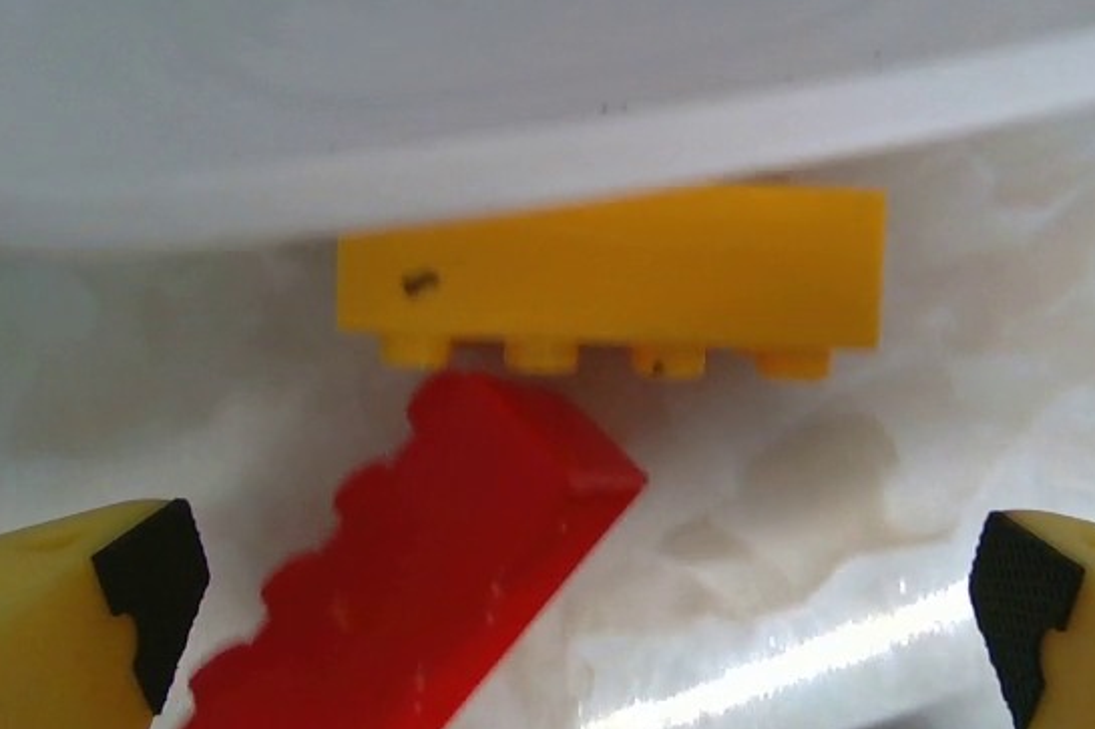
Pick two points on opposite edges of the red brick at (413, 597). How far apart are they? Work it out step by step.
Actual span ≈ 2.9 cm
Endpoints: (334, 532), (495, 665)
Span in the image = √((495 − 334)² + (665 − 532)²) = 209 px
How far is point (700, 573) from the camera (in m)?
0.13
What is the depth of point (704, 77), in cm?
12.2
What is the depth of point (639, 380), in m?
0.12
